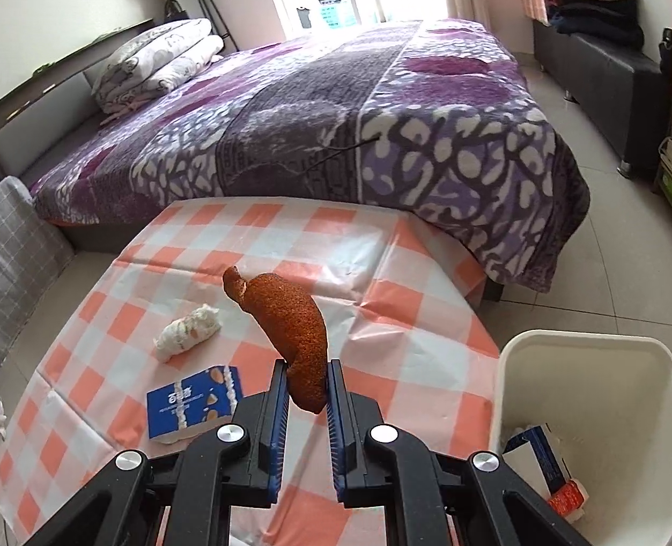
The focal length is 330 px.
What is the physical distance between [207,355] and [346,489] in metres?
0.309

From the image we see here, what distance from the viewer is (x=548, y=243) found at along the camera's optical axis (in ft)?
1.327

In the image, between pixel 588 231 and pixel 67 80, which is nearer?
pixel 588 231

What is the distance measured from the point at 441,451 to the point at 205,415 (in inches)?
8.11

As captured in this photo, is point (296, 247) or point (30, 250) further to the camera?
point (30, 250)

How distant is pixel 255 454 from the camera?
0.068 meters

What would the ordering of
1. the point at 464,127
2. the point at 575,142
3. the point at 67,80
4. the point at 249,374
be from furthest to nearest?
the point at 67,80
the point at 575,142
the point at 464,127
the point at 249,374

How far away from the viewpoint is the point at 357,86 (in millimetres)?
549

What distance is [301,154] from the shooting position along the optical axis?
482 millimetres

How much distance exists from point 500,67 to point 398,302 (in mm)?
579

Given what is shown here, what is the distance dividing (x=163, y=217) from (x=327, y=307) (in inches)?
16.79

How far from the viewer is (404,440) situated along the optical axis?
72 millimetres

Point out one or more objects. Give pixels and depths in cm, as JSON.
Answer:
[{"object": "bin", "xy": [589, 368], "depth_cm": 25.9}, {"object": "wrapper", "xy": [194, 403], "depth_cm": 27.5}, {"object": "orange scrap", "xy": [294, 331], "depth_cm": 11.3}]

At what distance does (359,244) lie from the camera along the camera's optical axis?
0.397 metres

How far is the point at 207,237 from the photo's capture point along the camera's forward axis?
18.44 inches

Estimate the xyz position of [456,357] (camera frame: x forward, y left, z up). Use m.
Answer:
(0.280, -0.110, -0.075)

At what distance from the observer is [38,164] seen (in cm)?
114.2

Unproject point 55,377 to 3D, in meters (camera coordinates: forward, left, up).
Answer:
(0.352, 0.427, -0.157)
